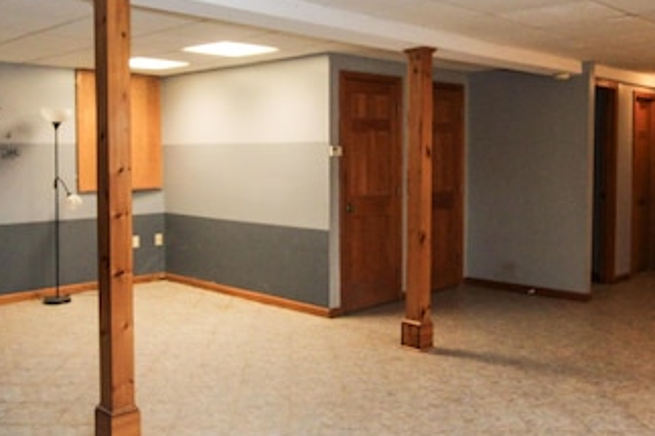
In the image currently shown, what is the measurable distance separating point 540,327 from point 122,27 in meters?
4.40

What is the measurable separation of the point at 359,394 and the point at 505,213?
394 centimetres

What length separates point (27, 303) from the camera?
6.68m

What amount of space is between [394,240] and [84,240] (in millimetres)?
3335

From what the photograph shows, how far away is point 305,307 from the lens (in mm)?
6360

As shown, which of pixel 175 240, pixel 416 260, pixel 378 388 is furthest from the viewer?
pixel 175 240

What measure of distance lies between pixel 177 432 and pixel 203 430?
0.14m

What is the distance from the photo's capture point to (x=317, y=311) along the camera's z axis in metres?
6.26

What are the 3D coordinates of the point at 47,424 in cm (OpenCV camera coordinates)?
(-159, 117, 377)

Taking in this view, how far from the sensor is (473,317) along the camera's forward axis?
20.9 feet

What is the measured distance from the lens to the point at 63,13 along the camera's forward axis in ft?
13.8

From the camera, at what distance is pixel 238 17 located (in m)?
3.86

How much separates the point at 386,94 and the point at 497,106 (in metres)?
1.63

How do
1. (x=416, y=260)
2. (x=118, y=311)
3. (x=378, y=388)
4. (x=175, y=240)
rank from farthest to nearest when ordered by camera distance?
(x=175, y=240)
(x=416, y=260)
(x=378, y=388)
(x=118, y=311)

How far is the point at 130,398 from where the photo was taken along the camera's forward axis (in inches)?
136

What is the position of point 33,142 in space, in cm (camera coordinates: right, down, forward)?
(-305, -78, 677)

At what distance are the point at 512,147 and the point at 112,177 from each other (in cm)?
529

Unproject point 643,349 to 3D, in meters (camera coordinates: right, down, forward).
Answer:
(2.42, 1.01, 5.43)

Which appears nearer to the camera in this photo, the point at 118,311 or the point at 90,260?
the point at 118,311

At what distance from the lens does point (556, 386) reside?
4.55 m

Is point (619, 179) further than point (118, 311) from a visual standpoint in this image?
Yes

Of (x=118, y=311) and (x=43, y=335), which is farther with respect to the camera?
(x=43, y=335)

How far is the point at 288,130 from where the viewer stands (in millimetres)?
6443
